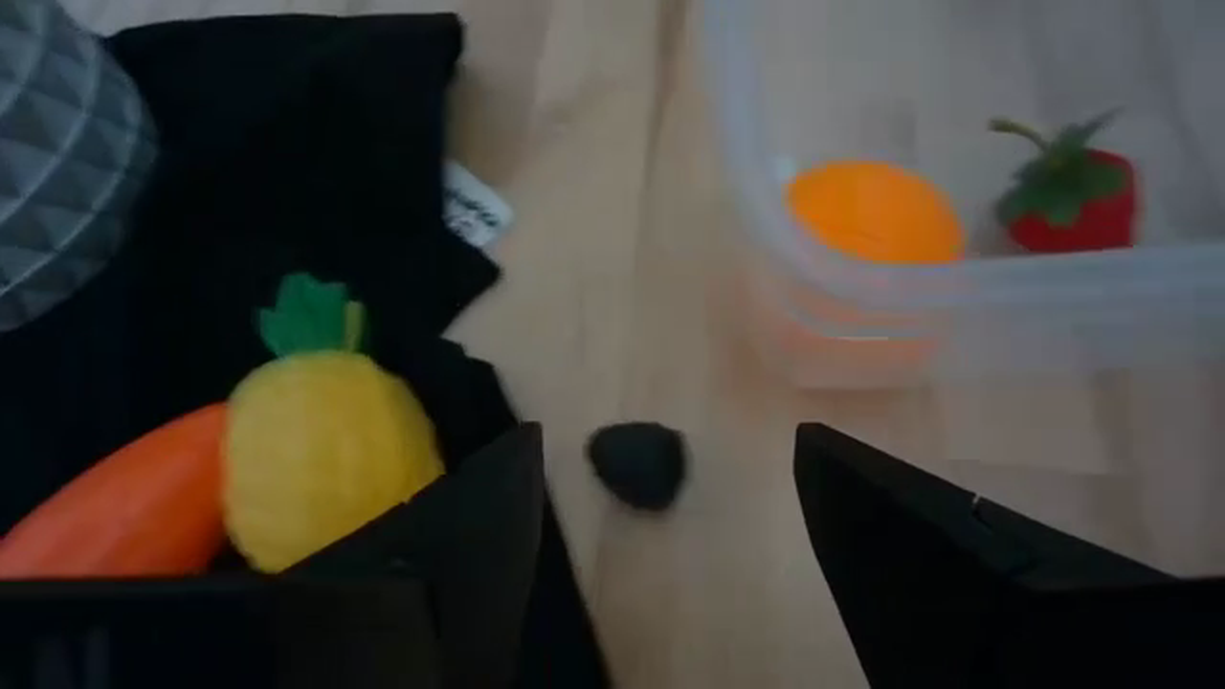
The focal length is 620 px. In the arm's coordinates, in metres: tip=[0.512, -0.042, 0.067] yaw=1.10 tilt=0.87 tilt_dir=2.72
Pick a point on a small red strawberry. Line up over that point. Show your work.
Small red strawberry: pixel (1065, 211)
Spot straight below the gripper: (668, 542)
Offset right in the image ≈ 0.112 m
Offset up in the image ≈ 0.080 m
Image right, in the arm's axes = (cos(yaw), sin(yaw)) = (cos(1.10), sin(1.10)) = (0.454, 0.891)
Image up, in the arm's axes = (-sin(yaw), cos(yaw)) = (-0.891, 0.454)
Move = offset right · image right + offset up · image up = 0.112 · (0.454, 0.891) + 0.080 · (-0.891, 0.454) = (-0.020, 0.136) m
Goal = tip + move = (0.512, -0.042) + (-0.020, 0.136) = (0.492, 0.094) m
Distance to move = √((-0.020)² + 0.136²) = 0.137 m
Lined up to begin with (within 0.02 m)? 0.137 ≥ 0.02, so no
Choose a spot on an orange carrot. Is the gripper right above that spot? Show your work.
Orange carrot: pixel (129, 523)
Spot straight below the gripper: (668, 542)
Offset right in the image ≈ -0.127 m
Offset up in the image ≈ -0.001 m
Image right, in the arm's axes = (cos(yaw), sin(yaw)) = (cos(1.10), sin(1.10)) = (0.454, 0.891)
Image up, in the arm's axes = (-sin(yaw), cos(yaw)) = (-0.891, 0.454)
Move = offset right · image right + offset up · image up = -0.127 · (0.454, 0.891) + (-0.001) · (-0.891, 0.454) = (-0.057, -0.114) m
Goal = tip + move = (0.512, -0.042) + (-0.057, -0.114) = (0.455, -0.156) m
Distance to move = √((-0.057)² + (-0.114)²) = 0.127 m
Lined up (within 0.02 m)? 0.127 ≥ 0.02, so no
